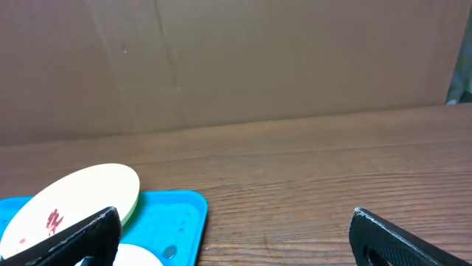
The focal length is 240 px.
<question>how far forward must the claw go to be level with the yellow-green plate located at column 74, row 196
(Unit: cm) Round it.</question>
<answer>~25 centimeters.</answer>
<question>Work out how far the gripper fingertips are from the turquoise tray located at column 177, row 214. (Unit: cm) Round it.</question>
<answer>~29 centimeters.</answer>
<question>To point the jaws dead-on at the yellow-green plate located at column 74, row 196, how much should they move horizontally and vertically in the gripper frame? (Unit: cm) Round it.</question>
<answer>28 centimeters to the left, then 20 centimeters down.</answer>
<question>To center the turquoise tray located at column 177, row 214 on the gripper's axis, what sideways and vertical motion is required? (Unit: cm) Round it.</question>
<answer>9 centimeters to the left, then 19 centimeters down.</answer>
